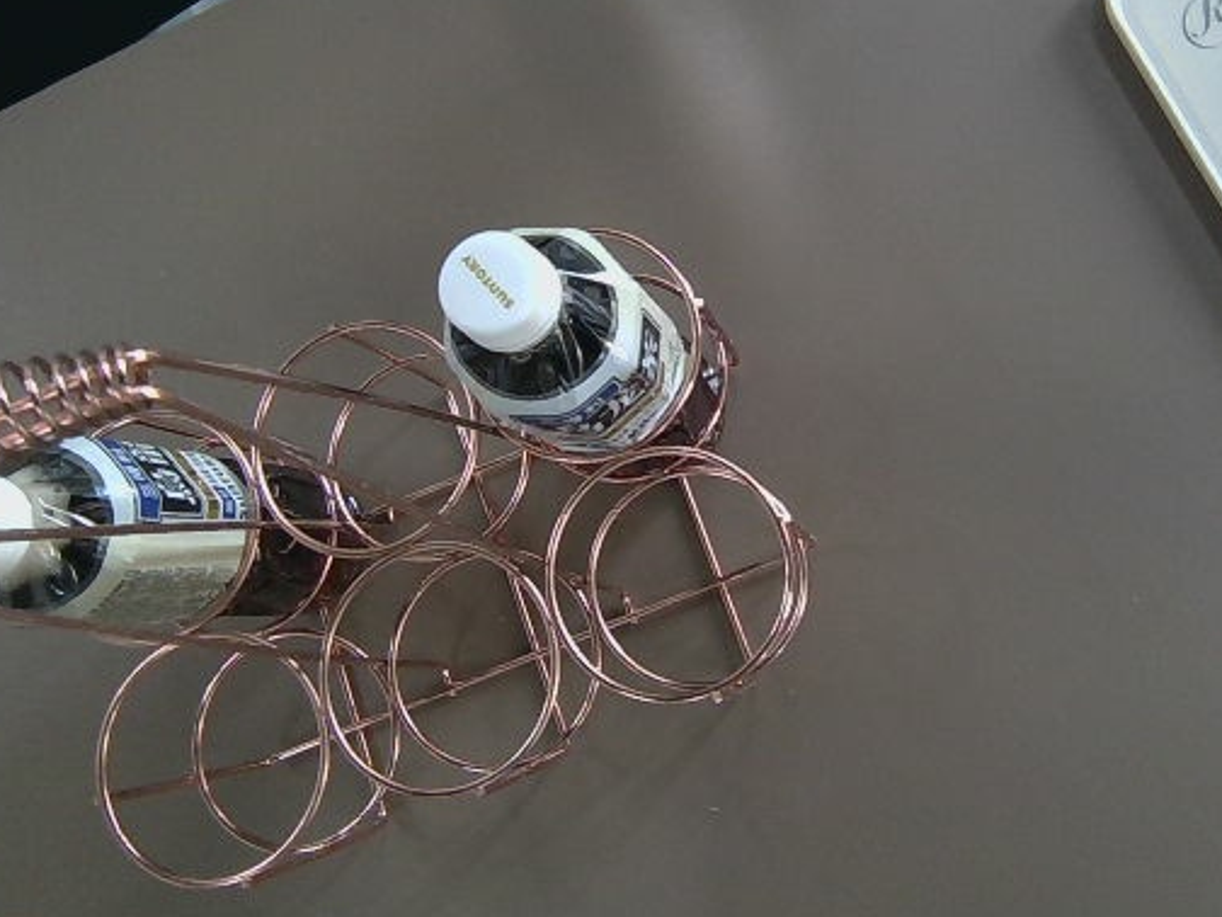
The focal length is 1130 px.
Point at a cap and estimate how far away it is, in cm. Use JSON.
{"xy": [503, 289], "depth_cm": 30.2}
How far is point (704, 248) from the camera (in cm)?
52.5
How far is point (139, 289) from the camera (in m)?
0.56
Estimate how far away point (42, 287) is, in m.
0.57
